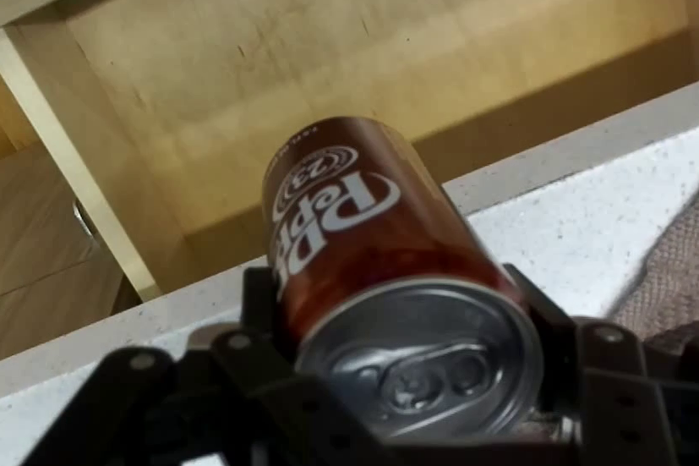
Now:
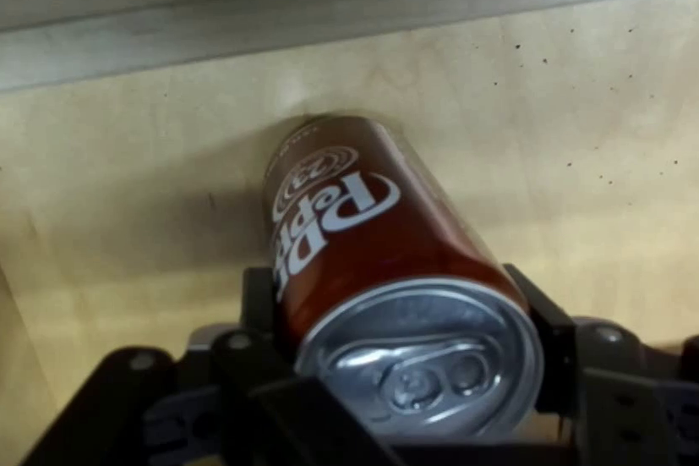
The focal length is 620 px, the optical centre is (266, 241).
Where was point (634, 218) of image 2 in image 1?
out of view
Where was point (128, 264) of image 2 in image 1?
[205, 109]
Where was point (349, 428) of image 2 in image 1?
on the gripper
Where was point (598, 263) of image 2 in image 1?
[503, 28]
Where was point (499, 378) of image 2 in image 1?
moved
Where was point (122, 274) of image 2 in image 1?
[202, 117]
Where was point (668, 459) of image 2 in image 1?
on the gripper
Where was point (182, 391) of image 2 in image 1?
on the gripper
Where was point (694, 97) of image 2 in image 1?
out of view
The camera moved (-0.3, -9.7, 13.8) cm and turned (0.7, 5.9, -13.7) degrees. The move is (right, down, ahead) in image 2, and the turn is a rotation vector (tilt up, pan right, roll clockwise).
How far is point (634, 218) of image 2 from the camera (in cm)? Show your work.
Match in image 1: out of view, so can't triangulate
Depth by eye: about 23.4 cm
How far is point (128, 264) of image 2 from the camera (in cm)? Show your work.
Match in image 1: (205, 109)
Lens distortion: small
Corrected for the turn = (205, 109) rotated by (-0.7, -5.9, 13.7) degrees = (173, 97)
Disparity in y = 97 - 264 = -167 px
Pixels from centre = 97 - 241 = -144 px
Depth = (focal length * move down - pixels from centre * move ahead) / disparity = (620 * (-9.7) - (-144) * 13.8) / (-167) = (-6014 - (-1987.2)) / (-167) = -4026.8 / (-167) = 24.1 cm
